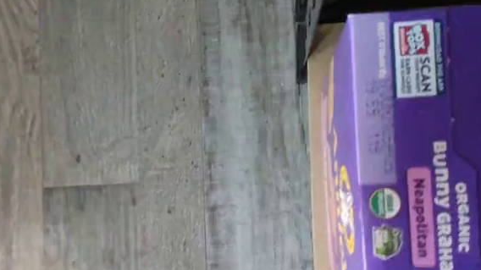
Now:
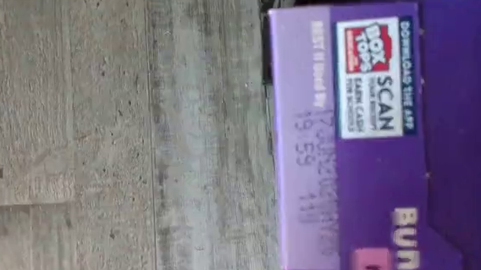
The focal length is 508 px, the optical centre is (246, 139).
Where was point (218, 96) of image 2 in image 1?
[259, 93]
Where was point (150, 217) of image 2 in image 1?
[200, 196]
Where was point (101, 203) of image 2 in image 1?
[160, 184]
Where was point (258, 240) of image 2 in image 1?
[292, 217]
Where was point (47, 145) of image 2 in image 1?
[116, 135]
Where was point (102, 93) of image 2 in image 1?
[162, 91]
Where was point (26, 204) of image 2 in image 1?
[99, 184]
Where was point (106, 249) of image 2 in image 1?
[164, 222]
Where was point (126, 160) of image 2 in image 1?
[181, 147]
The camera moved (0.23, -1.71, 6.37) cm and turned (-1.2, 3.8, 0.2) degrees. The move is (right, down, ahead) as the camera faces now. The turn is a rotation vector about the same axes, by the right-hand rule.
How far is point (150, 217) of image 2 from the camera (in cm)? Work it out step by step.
Match in image 1: (200, 196)
Lens distortion: small
Without the rotation = (200, 196) rotated by (1.2, -3.8, -0.2) degrees = (166, 186)
Disparity in y = 186 - 217 = -31 px
Pixels from centre = 186 - 139 = 47 px
Depth = (focal length * move down - pixels from centre * move ahead) / disparity = (508 * (-1.71) - 47 * 6.37) / (-31) = (-868.68 - 299.39) / (-31) = -1168.07 / (-31) = 37.7 cm
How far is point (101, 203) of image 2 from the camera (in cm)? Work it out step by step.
Match in image 1: (160, 184)
Lens distortion: small
Without the rotation = (160, 184) rotated by (1.2, -3.8, -0.2) degrees = (125, 174)
Disparity in y = 174 - 203 = -29 px
Pixels from centre = 174 - 139 = 35 px
Depth = (focal length * move down - pixels from centre * move ahead) / disparity = (508 * (-1.71) - 35 * 6.37) / (-29) = (-868.68 - 222.95) / (-29) = -1091.63 / (-29) = 37.6 cm
